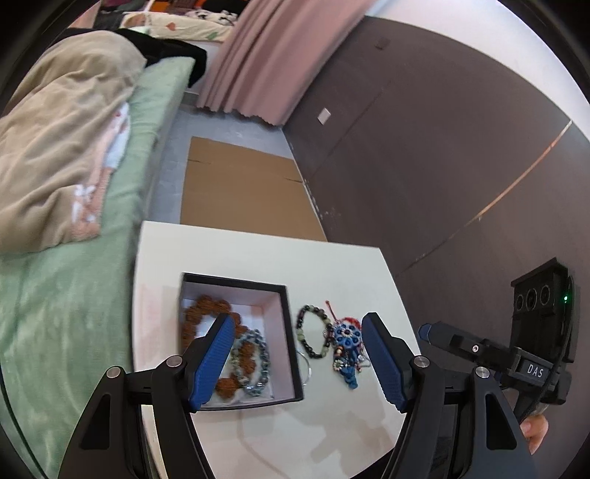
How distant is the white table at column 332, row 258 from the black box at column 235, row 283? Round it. 21 centimetres
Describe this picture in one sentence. A gripper with blue pads is held over a white table with an open box and some beaded jewelry on it, next to a bed with a green sheet and a dark wall.
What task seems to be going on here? It looks like bracelets and similar items are being put into or taken out of a box.
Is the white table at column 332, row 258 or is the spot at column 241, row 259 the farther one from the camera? The white table at column 332, row 258
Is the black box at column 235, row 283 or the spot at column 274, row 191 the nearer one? The black box at column 235, row 283
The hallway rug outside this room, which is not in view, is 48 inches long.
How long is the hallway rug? The hallway rug is 48 inches long.
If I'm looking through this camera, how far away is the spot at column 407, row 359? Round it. 7 centimetres
